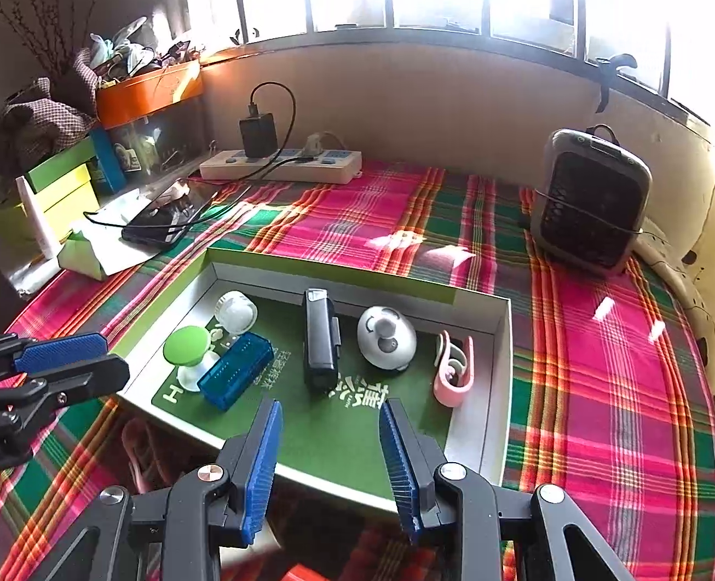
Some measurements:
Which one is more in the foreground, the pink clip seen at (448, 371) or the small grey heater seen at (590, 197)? pink clip
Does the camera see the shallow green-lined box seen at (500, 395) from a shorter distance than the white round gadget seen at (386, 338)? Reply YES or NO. YES.
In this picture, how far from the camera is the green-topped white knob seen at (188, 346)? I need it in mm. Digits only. 186
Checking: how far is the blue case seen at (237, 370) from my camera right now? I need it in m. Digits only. 0.195
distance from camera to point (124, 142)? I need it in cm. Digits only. 49.0
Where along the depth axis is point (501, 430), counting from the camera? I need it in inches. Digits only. 5.8
